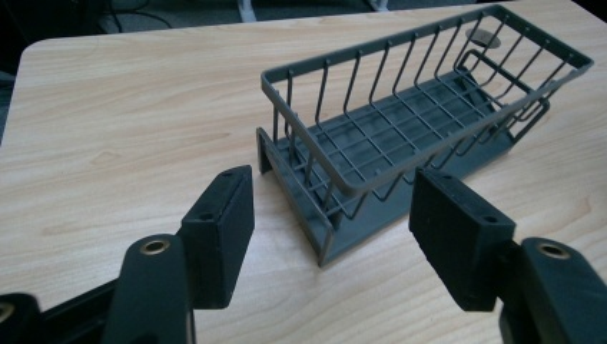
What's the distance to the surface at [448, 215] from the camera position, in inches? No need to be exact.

3 in

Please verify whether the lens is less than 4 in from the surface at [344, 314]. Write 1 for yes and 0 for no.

0

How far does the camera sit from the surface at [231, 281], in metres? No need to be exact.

0.08 m

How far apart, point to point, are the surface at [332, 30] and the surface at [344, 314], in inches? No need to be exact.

13 in

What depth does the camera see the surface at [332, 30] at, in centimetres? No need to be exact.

40 cm

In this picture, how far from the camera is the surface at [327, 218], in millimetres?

182 mm

